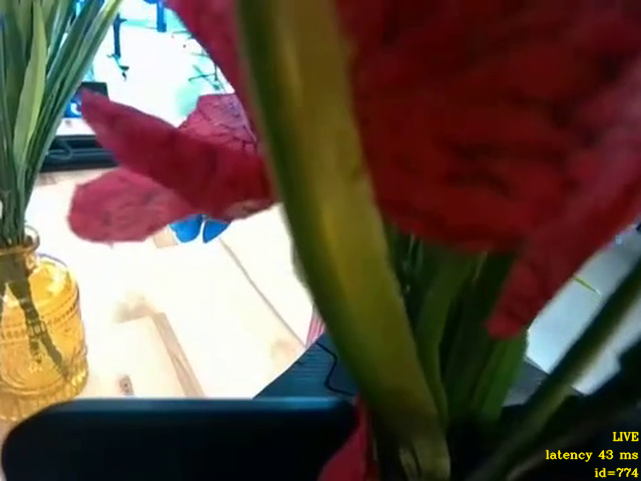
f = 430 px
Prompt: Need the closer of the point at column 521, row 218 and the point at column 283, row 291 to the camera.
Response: It looks like the point at column 521, row 218 is nearer.

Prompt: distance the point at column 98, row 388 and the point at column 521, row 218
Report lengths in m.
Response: Straight line: 0.353 meters.

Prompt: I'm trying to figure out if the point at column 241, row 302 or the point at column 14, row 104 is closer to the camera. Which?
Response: The point at column 14, row 104 is closest.

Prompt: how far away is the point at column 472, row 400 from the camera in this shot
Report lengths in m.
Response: Estimated at 0.060 meters.

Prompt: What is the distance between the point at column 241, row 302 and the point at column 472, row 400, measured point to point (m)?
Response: I'd say 0.389 meters.

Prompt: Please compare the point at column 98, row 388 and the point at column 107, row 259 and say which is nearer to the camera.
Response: the point at column 98, row 388

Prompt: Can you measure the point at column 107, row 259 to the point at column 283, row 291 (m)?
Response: It comes to 0.180 meters.

